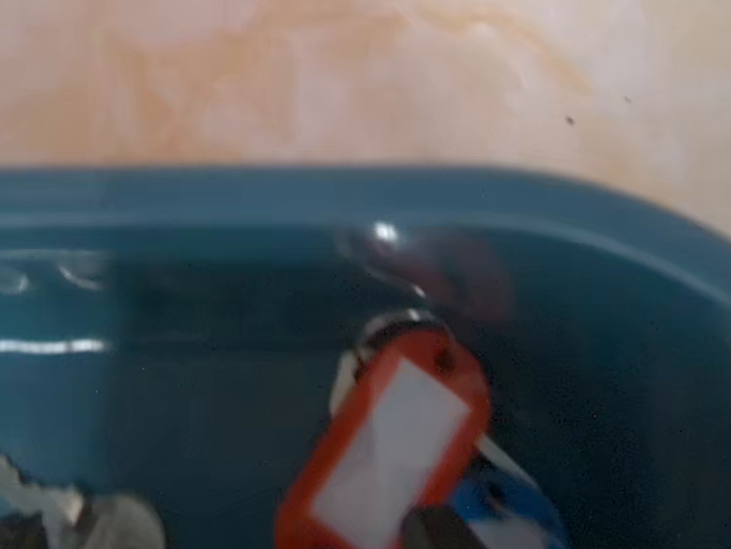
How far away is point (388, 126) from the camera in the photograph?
0.134 m

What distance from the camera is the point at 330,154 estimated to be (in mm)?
131

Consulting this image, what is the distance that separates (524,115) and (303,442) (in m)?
0.075

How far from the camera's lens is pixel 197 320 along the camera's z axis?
11.6cm

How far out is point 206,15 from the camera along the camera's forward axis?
12.9 cm

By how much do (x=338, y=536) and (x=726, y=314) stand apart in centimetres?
7.0

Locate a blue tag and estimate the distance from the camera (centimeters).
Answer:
(516, 527), 12.3 centimeters

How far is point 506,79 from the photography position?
0.139m

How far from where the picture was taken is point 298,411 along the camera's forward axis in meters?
0.123

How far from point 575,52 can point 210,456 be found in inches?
4.11

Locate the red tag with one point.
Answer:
[381, 476]

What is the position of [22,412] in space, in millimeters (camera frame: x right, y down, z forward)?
(-64, 24, 113)

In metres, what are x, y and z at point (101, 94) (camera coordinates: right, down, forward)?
(-0.055, -0.035, 0.123)

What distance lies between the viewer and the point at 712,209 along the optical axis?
144 mm

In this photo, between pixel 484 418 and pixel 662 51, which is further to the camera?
pixel 662 51

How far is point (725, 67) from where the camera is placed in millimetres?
147

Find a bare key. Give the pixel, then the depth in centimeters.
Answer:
[77, 505], 11.4 centimeters

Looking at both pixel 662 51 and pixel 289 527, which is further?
pixel 662 51
